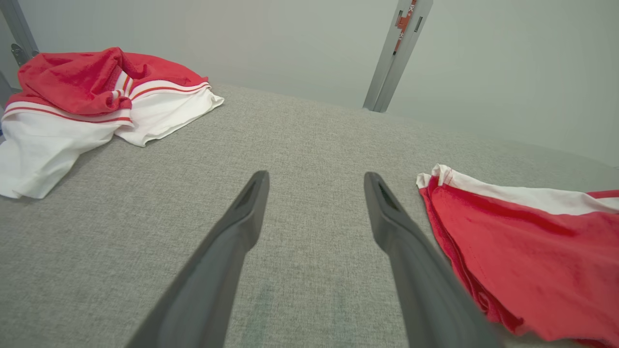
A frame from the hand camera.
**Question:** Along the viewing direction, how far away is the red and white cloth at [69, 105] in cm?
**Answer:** It's about 22.1 cm away.

